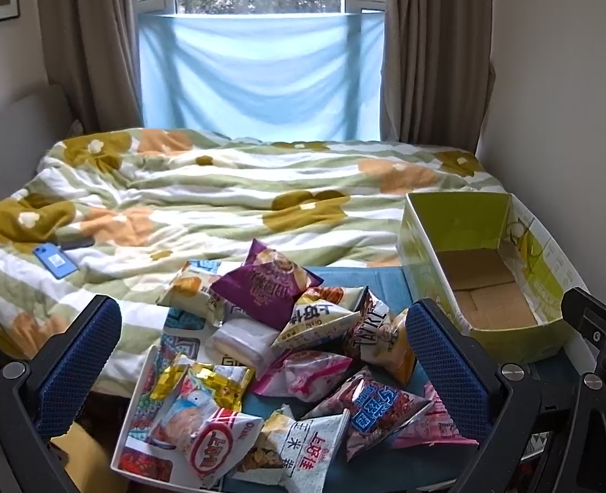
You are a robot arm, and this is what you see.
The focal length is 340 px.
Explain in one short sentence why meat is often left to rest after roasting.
Resting lets the juices settle back through the meat so it stays moist when cut.
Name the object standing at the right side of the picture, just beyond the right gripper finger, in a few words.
an open green cardboard box
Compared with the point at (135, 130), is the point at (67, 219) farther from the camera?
no
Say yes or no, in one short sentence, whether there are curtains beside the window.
Yes, there are curtains on both sides of the window.
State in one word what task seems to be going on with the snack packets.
Sorting
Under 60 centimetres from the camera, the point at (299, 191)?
no
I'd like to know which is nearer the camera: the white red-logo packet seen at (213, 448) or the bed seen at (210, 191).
the white red-logo packet
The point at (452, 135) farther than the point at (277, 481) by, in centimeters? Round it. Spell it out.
one hundred twenty-four centimetres
